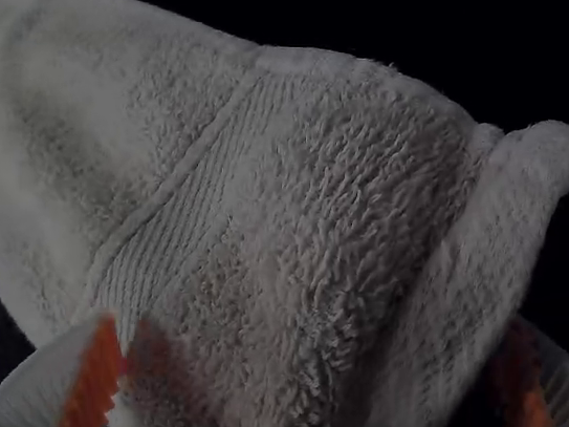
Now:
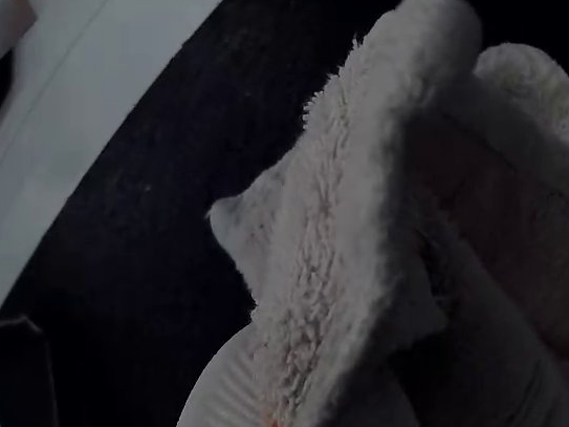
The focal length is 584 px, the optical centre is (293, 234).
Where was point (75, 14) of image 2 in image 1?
out of view
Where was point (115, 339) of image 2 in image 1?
out of view
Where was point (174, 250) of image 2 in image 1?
out of view
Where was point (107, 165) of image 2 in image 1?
out of view
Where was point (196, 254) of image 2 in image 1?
out of view
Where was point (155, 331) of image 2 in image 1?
out of view
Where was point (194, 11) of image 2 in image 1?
out of view
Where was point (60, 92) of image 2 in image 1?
out of view
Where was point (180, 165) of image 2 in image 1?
out of view
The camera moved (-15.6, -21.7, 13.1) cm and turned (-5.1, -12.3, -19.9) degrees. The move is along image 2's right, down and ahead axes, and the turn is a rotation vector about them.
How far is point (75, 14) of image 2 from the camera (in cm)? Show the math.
Same point in image 1: out of view, so can't triangulate
Estimated depth ≈ 49.0 cm
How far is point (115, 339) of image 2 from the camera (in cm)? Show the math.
Same point in image 1: out of view, so can't triangulate
Estimated depth ≈ 28.5 cm
